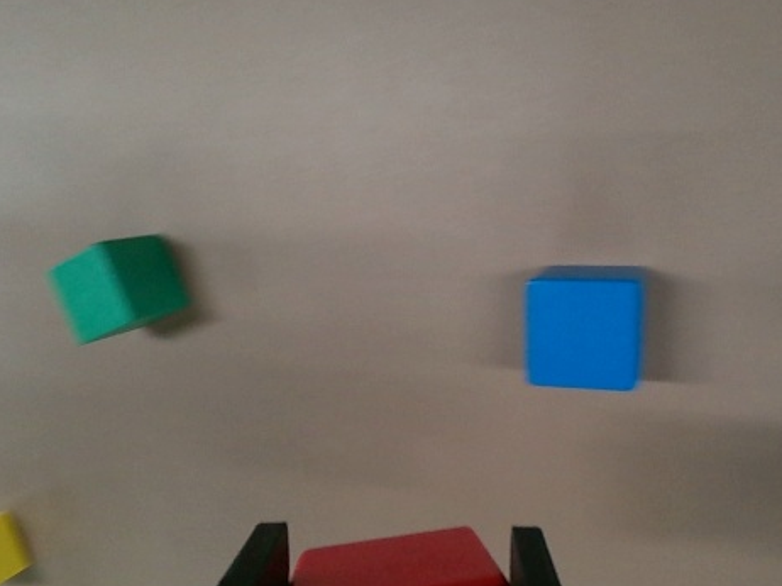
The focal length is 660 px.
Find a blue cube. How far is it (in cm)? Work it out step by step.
Position in the image: (584, 310)
Edges: (527, 328), (642, 328)
Size in pixels = 642 - 527 = 115 px
Actual size ≈ 4.9 cm
Distance = focal length · actual size / size in pixels = 660 · 4.9 / 115 = 28.1 cm
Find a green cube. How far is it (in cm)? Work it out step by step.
Position in the image: (122, 285)
Edges: (102, 243), (134, 327)
Size in pixels = √((134 - 102)² + (327 - 243)²) = 90 px
Actual size ≈ 5.1 cm
Distance = focal length · actual size / size in pixels = 660 · 5.1 / 90 = 37.4 cm
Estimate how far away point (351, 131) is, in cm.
35.5
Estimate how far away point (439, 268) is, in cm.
35.6
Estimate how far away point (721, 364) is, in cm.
31.8
